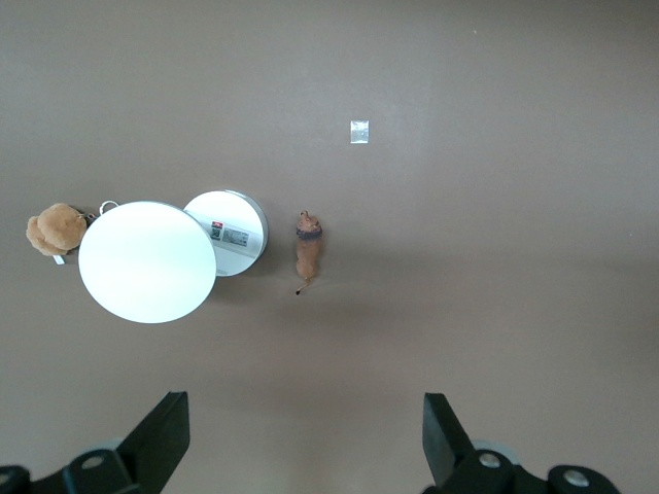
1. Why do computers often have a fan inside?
The fan moves air through the computer to keep its parts from overheating.
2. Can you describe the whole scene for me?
A plain grey-brown surface holds two overlapping white round items, with a fluffy brown plush on one side and a small orange-brown figurine on the other. A little shiny square sits further up, and two black gripper fingers reach in from the bottom.
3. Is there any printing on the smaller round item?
Yes, it has a few small printed labels in black, white and red.
4. Tell me the distance from the camera to the spot at pixel <308, 246>. Use a full sentence.
In camera coordinates, the spot at pixel <308, 246> has a depth of 0.52 metres.
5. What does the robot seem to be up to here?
Probably getting ready to pick something up
